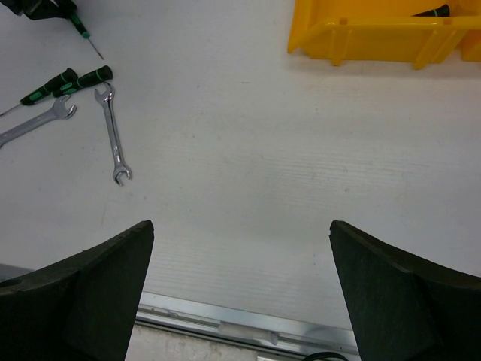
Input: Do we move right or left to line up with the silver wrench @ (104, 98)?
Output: left
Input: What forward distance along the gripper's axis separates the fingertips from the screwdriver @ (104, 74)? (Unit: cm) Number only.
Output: 29.7
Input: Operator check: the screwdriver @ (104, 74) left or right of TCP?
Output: left
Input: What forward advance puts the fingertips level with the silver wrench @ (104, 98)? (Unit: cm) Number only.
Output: 27.9
